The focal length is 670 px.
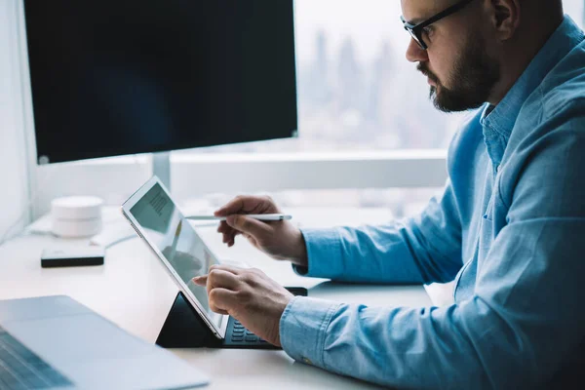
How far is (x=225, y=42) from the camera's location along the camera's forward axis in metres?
1.44

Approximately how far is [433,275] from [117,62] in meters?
0.74

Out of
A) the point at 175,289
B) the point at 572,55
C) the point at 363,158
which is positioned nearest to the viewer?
the point at 572,55

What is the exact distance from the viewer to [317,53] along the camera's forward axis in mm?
2039

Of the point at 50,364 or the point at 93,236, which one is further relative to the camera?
the point at 93,236

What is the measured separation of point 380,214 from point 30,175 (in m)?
0.93

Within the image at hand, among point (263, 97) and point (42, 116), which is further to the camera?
point (263, 97)

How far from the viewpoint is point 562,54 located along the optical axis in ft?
3.03

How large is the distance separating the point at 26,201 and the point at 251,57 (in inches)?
28.8

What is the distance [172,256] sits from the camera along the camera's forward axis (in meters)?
1.02

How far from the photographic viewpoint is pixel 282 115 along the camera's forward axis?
5.08 ft

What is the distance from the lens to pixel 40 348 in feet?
2.48

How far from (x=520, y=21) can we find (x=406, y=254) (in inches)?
19.8

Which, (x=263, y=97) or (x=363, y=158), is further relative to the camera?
(x=363, y=158)

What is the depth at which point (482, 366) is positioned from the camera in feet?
2.52

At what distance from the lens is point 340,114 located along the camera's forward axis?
6.94 ft

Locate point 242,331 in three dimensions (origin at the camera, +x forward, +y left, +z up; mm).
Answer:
(987, 74, -203)

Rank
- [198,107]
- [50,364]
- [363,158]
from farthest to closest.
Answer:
[363,158] → [198,107] → [50,364]

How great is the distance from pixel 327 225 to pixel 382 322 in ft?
2.36

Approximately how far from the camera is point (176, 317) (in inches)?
41.3

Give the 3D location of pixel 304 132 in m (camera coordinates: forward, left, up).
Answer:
(2.11, -0.04, 0.20)

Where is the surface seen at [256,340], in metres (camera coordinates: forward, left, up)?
(0.96, 0.05, -0.21)

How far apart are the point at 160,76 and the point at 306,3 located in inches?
30.3
